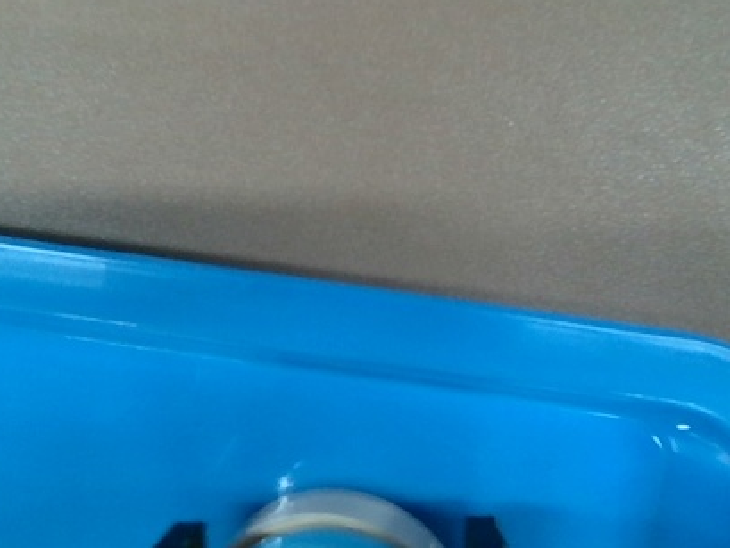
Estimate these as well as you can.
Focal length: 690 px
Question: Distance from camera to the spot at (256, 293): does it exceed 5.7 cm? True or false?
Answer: True

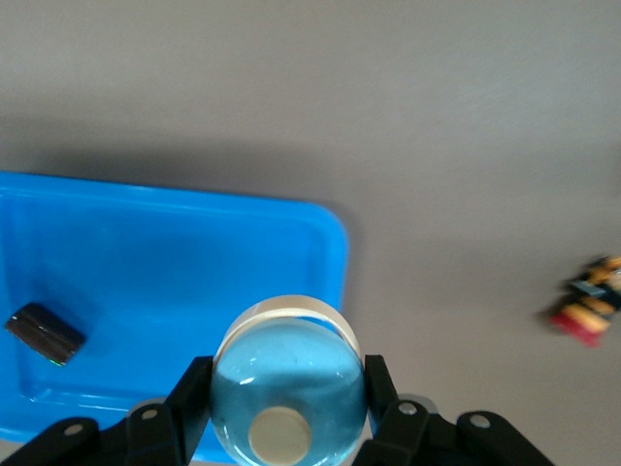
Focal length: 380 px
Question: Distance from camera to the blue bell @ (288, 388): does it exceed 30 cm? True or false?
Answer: False

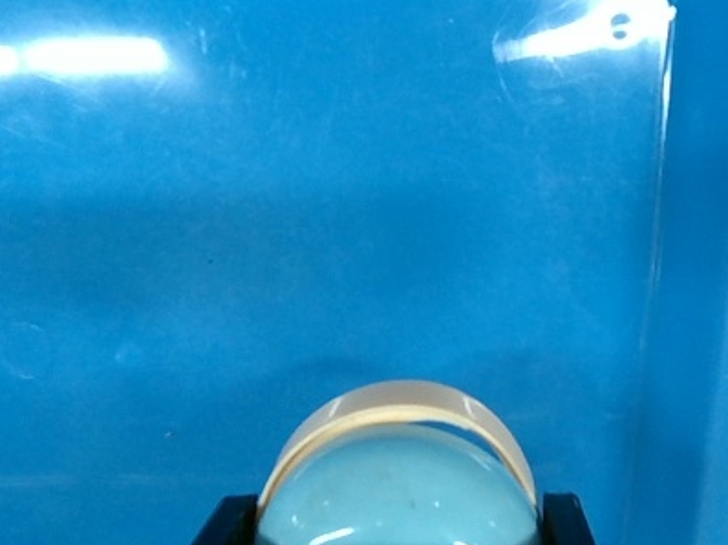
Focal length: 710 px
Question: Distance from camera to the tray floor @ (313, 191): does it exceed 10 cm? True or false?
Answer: True

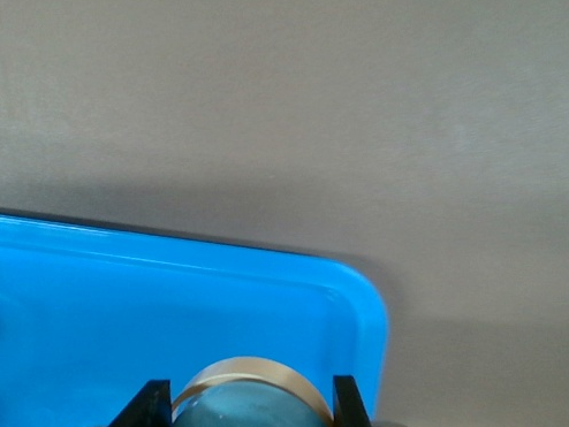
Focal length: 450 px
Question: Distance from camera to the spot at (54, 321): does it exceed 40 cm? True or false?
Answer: False

